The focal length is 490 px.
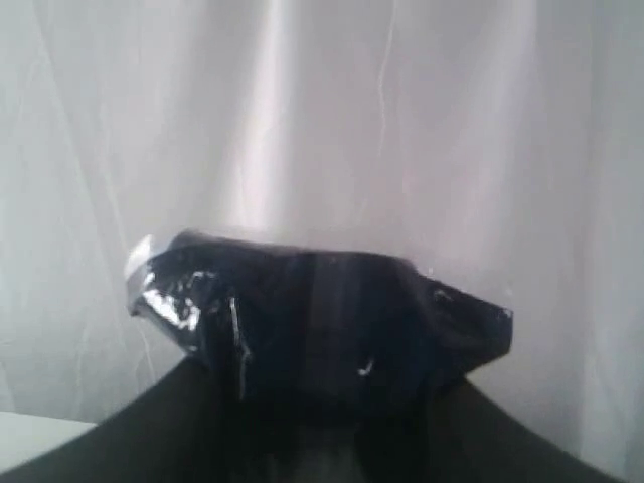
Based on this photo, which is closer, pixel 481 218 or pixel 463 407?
pixel 463 407

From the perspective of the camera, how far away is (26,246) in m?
0.71

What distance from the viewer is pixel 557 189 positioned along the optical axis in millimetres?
562

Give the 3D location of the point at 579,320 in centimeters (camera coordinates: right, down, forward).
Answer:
(32.0, 12.5, 61.9)

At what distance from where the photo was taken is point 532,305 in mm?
629

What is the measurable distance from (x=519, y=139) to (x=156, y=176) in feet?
1.45

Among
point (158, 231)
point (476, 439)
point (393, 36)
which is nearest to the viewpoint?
point (476, 439)

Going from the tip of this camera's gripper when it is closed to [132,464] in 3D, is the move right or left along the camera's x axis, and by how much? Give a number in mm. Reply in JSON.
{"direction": "left", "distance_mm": 22}

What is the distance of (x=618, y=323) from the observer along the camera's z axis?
1.984 feet

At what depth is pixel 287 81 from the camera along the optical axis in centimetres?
56.3

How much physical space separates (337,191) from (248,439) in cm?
54.1

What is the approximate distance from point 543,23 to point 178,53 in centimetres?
39.0

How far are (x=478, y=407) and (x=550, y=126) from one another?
52.2 cm

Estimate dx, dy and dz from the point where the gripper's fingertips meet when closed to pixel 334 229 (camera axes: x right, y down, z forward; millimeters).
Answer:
(19, -18, 523)

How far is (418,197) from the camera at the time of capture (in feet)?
1.99

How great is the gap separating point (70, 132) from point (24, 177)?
0.342ft

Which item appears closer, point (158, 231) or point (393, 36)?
point (393, 36)

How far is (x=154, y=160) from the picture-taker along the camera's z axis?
0.63 meters

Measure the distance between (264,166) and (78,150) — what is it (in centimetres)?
24.2

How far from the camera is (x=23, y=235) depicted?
0.71 meters

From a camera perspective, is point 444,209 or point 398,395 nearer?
point 398,395

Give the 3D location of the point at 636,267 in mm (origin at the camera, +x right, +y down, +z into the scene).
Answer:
(358, 54, 566)

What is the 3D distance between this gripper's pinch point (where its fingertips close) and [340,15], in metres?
0.48

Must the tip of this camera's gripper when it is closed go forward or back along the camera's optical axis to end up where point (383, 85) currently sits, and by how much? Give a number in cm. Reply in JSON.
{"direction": "forward", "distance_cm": 43.9}

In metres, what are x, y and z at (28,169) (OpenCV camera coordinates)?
(-0.387, -0.066, 0.666)

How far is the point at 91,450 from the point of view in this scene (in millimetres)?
65

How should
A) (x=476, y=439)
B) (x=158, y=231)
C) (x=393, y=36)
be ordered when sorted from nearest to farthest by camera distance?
(x=476, y=439) → (x=393, y=36) → (x=158, y=231)
